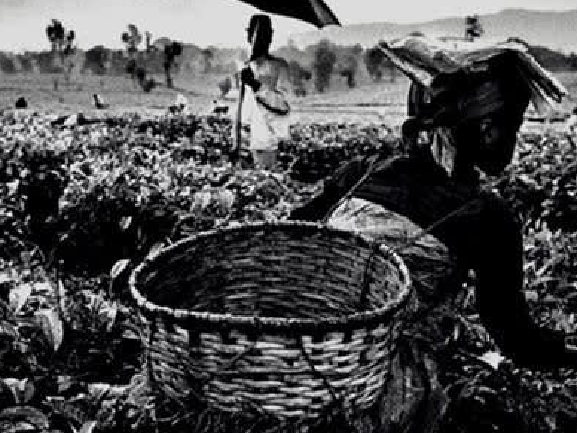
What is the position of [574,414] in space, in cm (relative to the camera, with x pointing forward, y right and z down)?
(163, 73, 51)

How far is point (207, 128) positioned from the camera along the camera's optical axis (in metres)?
11.9

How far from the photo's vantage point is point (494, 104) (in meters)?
1.87

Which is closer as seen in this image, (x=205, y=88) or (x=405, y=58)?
(x=405, y=58)

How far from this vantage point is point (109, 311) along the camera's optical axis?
71.8 inches

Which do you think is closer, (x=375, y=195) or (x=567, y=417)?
(x=567, y=417)

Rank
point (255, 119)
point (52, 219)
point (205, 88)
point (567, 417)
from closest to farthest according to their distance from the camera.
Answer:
1. point (567, 417)
2. point (52, 219)
3. point (255, 119)
4. point (205, 88)

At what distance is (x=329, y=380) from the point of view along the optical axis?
1306mm

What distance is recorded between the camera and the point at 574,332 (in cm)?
208

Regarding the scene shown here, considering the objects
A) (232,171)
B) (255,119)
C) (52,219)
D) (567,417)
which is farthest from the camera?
(255,119)

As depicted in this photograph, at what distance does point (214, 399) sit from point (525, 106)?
129cm

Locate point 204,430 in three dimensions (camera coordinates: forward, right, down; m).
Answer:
(1.32, -0.18, 0.47)

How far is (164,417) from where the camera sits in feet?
4.53

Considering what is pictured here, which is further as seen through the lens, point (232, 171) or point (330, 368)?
point (232, 171)

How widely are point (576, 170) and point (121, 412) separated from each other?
532 cm

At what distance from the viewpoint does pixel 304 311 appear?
2164 millimetres

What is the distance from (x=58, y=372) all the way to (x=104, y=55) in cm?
8349

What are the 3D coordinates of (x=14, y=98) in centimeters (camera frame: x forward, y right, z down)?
(3454, -1577, -677)

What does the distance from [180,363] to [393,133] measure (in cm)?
996

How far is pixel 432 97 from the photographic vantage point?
1970 mm

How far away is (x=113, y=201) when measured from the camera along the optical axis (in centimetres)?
353

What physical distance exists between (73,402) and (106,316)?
0.41m

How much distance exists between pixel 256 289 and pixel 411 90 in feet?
2.80
